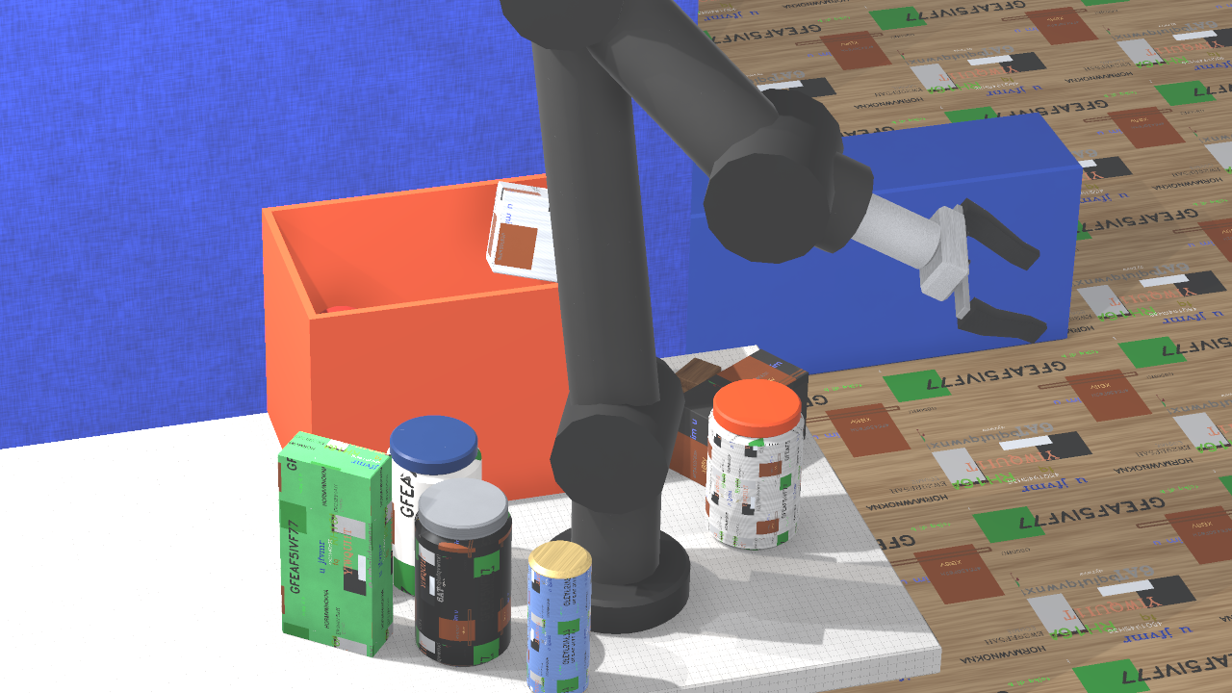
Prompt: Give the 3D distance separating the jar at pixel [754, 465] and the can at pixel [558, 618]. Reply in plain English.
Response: The estimated distance from the can at pixel [558, 618] to the jar at pixel [754, 465] is 0.28m.

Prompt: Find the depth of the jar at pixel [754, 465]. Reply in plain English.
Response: The z-distance from the camera to the jar at pixel [754, 465] is 3.58m.

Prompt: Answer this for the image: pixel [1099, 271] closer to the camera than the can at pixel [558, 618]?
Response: No.

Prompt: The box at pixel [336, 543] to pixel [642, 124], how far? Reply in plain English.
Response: Measured point to point, the box at pixel [336, 543] and pixel [642, 124] are 0.78m apart.

